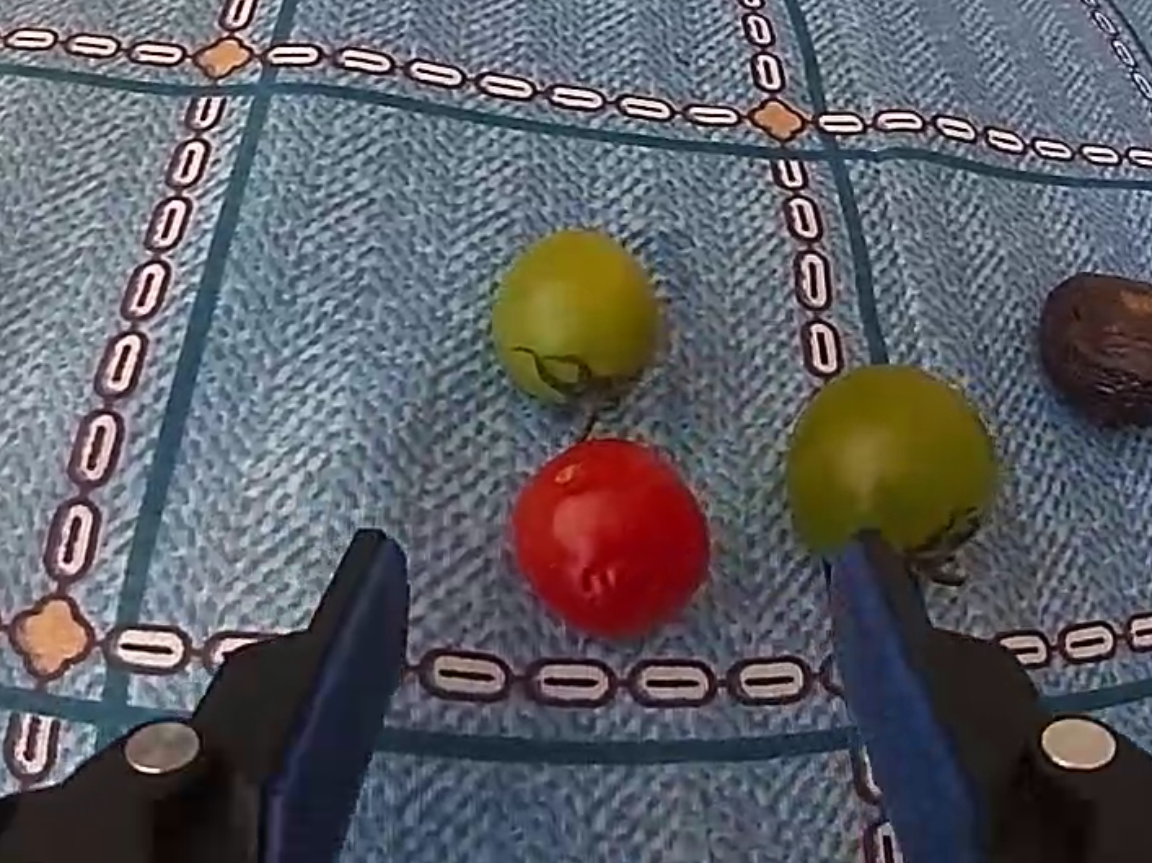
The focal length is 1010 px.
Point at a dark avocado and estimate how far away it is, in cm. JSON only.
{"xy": [1125, 349], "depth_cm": 17.8}
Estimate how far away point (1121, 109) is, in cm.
26.3
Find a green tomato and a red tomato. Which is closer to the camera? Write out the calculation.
Green tomato: at (572, 319), depth ≈ 16.0 cm
Red tomato: at (608, 526), depth ≈ 12.5 cm
Comparison: 12.5 < 16.0
Closer: red tomato
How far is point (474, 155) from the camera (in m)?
0.205
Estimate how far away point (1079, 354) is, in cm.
18.3
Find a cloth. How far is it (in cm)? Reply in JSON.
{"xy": [12, 225], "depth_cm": 16.9}
